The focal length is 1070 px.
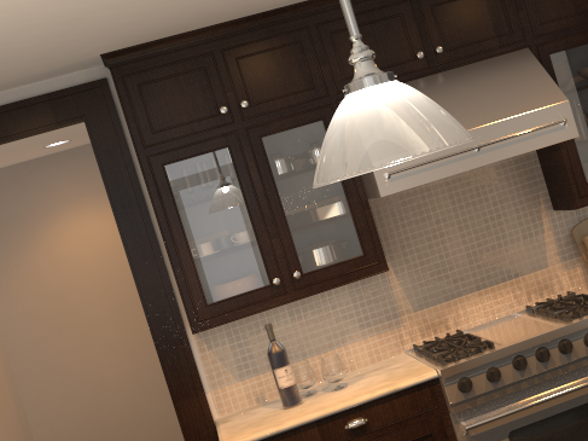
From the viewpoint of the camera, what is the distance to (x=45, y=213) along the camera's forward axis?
837cm

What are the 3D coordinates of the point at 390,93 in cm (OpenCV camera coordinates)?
(17, -23, 192)

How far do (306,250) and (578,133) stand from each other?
1393 mm

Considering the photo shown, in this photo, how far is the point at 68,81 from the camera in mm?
4915

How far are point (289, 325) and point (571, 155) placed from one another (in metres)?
1.54

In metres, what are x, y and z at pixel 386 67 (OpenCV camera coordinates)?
(0.42, -0.69, 4.77)

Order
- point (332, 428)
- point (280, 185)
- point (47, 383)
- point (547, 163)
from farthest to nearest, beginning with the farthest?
point (47, 383)
point (547, 163)
point (280, 185)
point (332, 428)

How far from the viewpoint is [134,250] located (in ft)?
16.2

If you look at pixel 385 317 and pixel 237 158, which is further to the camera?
pixel 385 317

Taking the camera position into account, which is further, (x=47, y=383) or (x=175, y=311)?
(x=47, y=383)

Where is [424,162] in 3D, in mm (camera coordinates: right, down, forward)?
(548, -244, 4452)

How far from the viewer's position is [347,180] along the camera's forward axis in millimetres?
4749

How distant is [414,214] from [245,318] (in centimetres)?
94

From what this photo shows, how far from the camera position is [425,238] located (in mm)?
5093

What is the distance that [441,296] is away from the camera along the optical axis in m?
5.10

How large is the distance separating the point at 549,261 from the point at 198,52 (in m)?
1.97

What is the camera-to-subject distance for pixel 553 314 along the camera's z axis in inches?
186

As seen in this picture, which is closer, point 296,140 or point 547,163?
point 296,140

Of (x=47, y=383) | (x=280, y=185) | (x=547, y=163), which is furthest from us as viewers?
(x=47, y=383)

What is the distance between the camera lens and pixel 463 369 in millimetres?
4417

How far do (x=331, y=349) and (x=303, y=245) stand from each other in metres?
0.60

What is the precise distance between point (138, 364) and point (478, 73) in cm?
456

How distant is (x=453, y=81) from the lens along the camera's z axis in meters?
4.75
